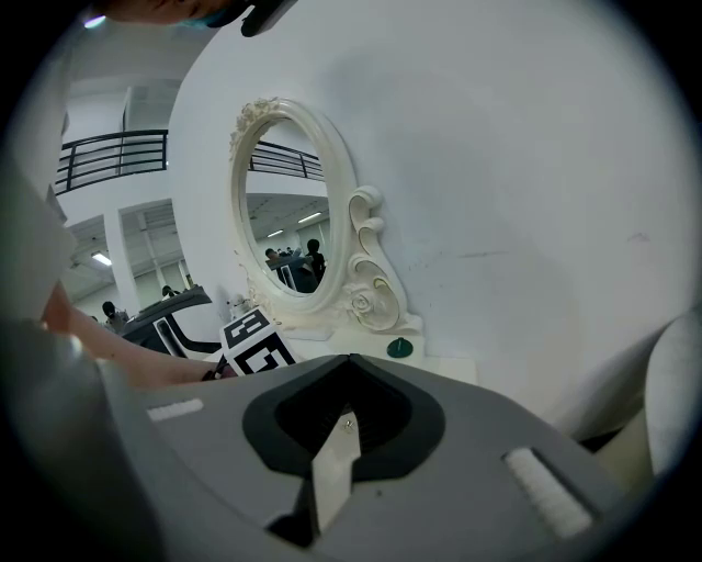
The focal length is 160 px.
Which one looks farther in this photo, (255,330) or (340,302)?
(340,302)

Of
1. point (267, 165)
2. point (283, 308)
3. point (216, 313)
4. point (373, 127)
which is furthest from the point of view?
point (267, 165)

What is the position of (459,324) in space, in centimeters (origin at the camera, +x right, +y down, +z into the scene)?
(24.0, 10.6, 31.9)

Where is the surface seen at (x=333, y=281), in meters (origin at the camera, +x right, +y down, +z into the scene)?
(-0.038, 0.013, 0.399)

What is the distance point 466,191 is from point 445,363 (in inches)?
14.68

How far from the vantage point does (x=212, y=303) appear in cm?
84.3

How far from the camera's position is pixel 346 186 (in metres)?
0.303

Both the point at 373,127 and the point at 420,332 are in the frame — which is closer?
the point at 373,127

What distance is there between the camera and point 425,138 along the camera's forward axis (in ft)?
0.755

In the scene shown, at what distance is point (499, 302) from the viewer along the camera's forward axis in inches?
10.38

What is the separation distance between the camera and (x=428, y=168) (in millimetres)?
250

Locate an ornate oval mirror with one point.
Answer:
(280, 209)

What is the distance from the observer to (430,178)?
0.837 ft

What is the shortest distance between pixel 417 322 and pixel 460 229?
0.212 metres

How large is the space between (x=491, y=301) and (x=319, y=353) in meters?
0.399

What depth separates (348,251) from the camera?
0.355 m

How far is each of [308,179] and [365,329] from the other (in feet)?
15.791

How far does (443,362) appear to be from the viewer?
1.128 ft
